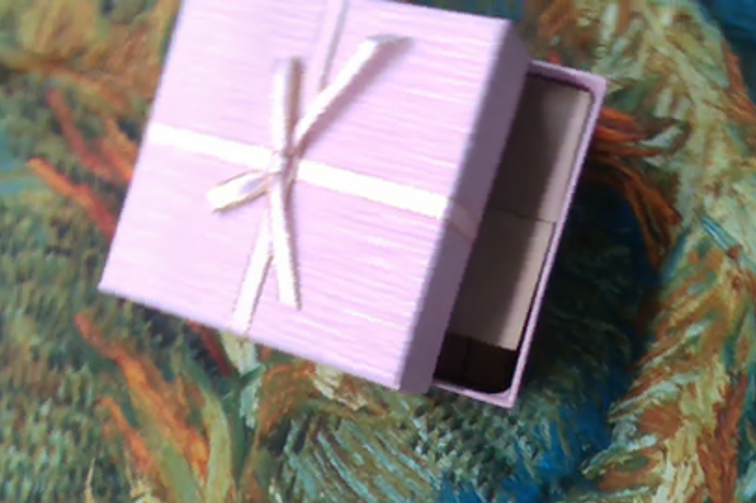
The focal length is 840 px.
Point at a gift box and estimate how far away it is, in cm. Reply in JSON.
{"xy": [305, 219], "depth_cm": 34.6}
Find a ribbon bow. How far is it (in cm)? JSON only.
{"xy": [264, 182], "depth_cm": 35.2}
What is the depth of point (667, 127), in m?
0.425
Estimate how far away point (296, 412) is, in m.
0.433
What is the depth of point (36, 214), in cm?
44.1
